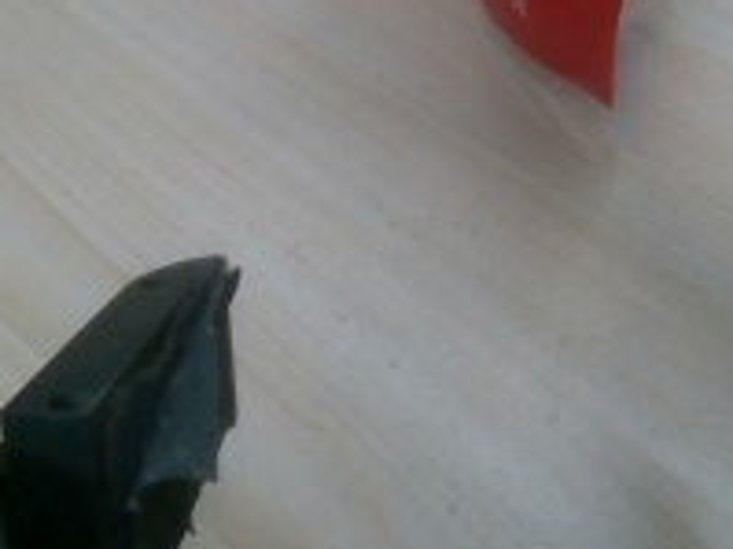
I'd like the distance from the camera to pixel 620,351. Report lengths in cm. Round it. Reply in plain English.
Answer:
It's about 14 centimetres away.
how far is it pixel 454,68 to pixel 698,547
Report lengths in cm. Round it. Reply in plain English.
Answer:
That's roughly 11 centimetres.
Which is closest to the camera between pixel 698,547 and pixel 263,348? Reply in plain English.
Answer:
That would be pixel 698,547.
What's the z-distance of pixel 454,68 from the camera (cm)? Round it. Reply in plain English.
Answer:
17 centimetres, roughly.
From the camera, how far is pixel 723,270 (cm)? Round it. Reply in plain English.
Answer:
I'd estimate 15 centimetres.
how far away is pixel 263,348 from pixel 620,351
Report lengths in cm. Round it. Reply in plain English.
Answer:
approx 6 centimetres
